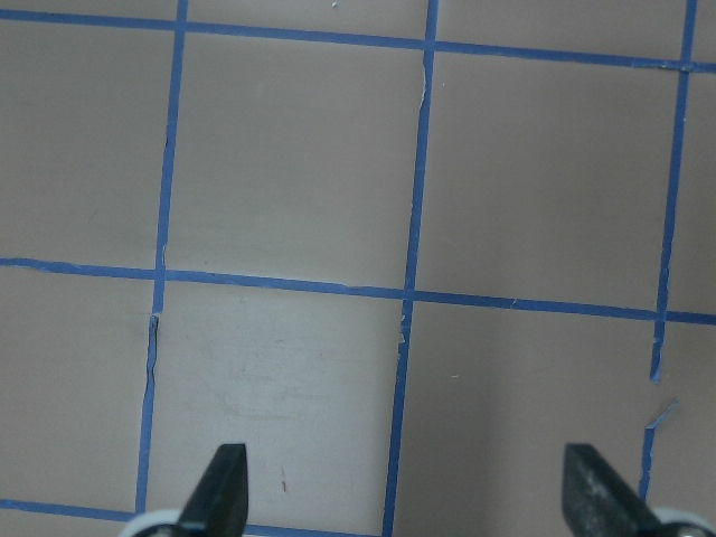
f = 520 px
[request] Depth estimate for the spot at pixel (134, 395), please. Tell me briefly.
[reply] 504 mm or so.
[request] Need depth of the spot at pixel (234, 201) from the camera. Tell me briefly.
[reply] Its depth is about 500 mm.
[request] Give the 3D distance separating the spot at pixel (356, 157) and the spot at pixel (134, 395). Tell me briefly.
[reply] I'd say 315 mm.
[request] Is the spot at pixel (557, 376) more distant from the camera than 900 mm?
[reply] no
